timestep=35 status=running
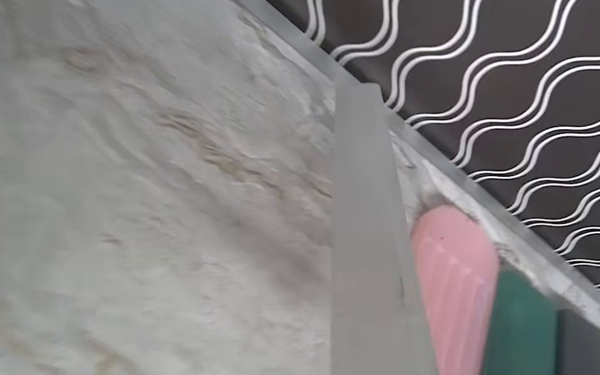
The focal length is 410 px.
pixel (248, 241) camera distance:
23.5 cm.
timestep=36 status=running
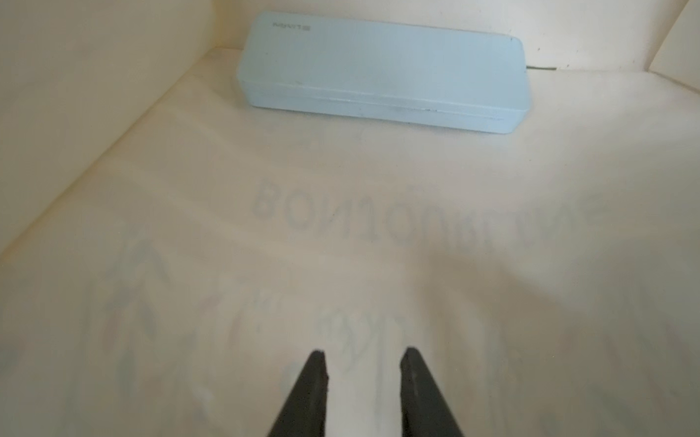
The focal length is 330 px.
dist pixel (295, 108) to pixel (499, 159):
15.7 cm.
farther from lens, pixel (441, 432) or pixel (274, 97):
Pixel (274, 97).
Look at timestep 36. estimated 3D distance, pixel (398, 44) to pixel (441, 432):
23.8 cm.
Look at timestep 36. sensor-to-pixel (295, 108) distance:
24.9 cm.
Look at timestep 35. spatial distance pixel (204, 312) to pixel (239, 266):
2.8 cm.
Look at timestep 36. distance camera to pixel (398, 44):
24.3 cm.
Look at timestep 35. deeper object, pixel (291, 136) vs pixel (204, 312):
Pixel (291, 136).
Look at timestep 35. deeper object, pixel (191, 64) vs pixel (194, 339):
Pixel (191, 64).
